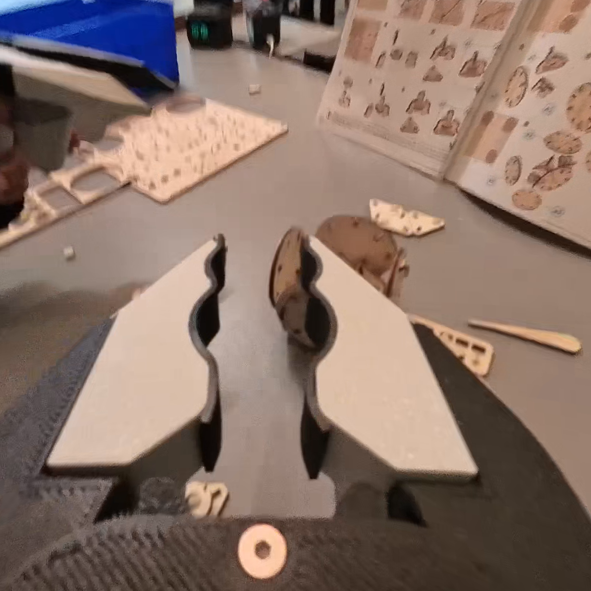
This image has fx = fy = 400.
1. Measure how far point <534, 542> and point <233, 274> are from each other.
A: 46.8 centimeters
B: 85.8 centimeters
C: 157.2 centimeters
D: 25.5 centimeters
D
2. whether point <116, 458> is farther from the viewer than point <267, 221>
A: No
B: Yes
A
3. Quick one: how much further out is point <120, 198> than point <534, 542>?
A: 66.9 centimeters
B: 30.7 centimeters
B
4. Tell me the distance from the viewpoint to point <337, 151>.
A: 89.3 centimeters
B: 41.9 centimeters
B
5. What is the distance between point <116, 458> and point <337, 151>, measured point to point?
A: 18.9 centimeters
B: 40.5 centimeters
B
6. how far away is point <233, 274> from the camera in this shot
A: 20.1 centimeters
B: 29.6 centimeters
B
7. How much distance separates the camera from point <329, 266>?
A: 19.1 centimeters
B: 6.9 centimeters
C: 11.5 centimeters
C
